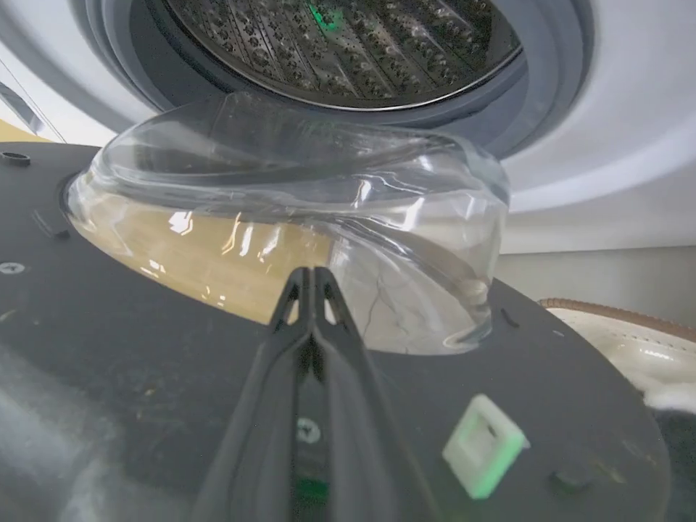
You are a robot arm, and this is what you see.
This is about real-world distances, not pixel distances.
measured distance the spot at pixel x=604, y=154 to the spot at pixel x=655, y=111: 0.057 metres.
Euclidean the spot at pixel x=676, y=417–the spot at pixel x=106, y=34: 0.548 metres.
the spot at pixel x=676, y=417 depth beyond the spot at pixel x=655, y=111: 0.111 metres.
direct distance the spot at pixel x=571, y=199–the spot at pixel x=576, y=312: 0.134 metres.
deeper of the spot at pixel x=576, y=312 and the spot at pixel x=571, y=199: The spot at pixel x=576, y=312.
